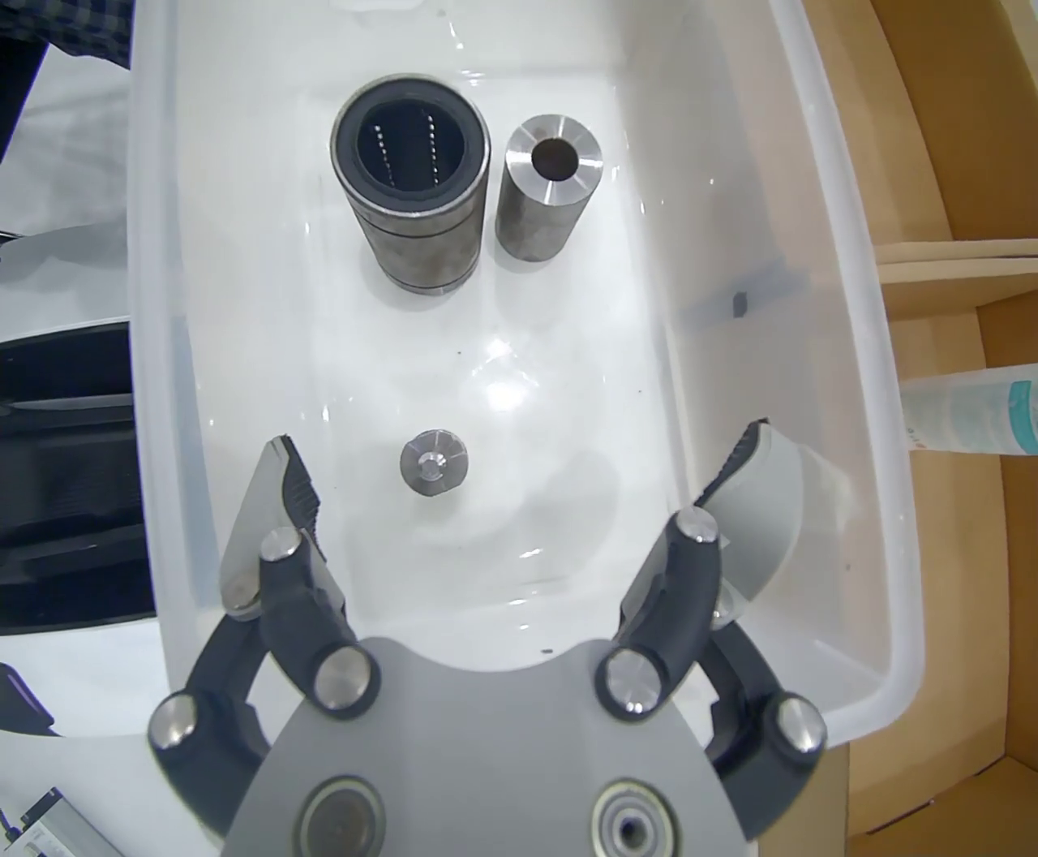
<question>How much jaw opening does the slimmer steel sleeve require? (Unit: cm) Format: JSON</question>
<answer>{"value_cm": 3.6}</answer>
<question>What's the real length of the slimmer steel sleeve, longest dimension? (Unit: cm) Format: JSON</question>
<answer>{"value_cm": 6.0}</answer>
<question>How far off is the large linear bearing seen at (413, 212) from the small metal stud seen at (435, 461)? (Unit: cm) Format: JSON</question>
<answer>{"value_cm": 8.4}</answer>
